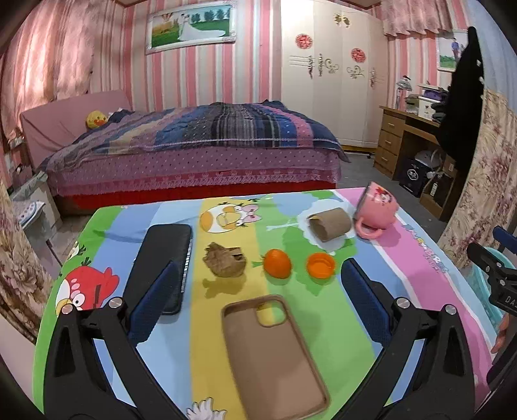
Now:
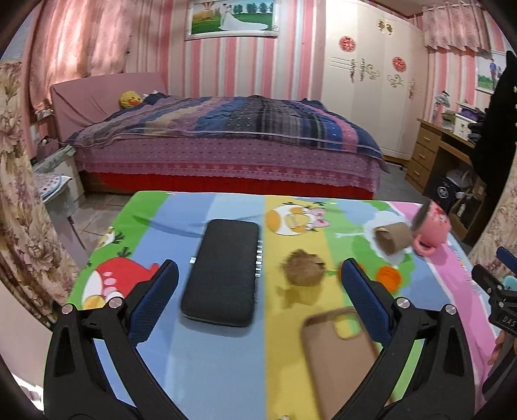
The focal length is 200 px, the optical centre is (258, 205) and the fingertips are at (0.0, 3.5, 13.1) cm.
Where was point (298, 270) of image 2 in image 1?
[216, 262]
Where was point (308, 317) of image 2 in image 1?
[229, 305]
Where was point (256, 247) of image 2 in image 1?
[187, 246]
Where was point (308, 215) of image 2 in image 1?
[240, 213]
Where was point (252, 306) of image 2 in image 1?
[180, 296]
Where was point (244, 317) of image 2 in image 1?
[172, 306]
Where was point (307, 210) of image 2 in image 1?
[239, 208]
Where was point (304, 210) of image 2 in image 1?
[237, 208]
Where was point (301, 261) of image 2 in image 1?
[217, 254]
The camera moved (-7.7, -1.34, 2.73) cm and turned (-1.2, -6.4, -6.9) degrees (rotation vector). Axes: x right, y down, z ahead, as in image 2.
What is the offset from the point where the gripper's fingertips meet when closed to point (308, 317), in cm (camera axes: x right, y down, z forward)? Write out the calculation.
In image 1: (229, 305)
Lens distortion: too large to triangulate
Estimated depth ≈ 18.4 cm
Right of the camera ≈ 5.3 cm
Down from the camera ≈ 11.9 cm
Offset = (right, down, depth) - fingertips = (5.3, 11.9, 18.4) - (0.0, 3.5, 13.1) = (5.3, 8.4, 5.3) cm
Would the fingertips close on that exact spot? no
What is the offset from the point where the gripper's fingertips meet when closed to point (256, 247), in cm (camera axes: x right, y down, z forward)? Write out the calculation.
In image 1: (187, 246)
Lens distortion: too large to triangulate
Estimated depth ≈ 25.6 cm
Right of the camera = (x - centre x) * depth / focal length = (256 - 258) * 25.6 / 200 = -0.3 cm
Down from the camera = (y - centre y) * depth / focal length = (247 - 205) * 25.6 / 200 = 5.4 cm
Offset = (right, down, depth) - fingertips = (-0.3, 5.4, 25.6) - (0.0, 3.5, 13.1) = (-0.3, 1.9, 12.5) cm
Would the fingertips close on that exact spot? no
